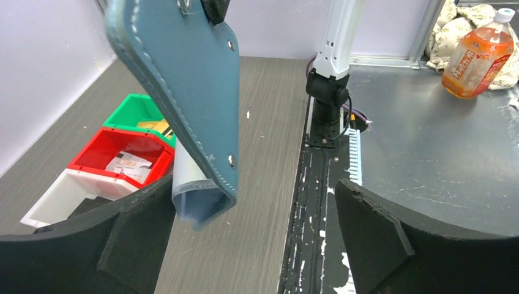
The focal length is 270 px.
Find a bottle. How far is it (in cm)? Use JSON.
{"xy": [477, 52], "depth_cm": 60.1}
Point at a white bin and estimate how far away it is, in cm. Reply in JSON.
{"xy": [57, 199], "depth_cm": 52.0}
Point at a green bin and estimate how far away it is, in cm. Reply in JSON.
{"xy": [138, 111], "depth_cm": 69.7}
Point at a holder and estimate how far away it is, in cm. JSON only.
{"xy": [183, 85], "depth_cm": 8.0}
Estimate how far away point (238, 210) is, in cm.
53.5
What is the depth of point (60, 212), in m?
0.529
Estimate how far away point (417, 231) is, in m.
0.072
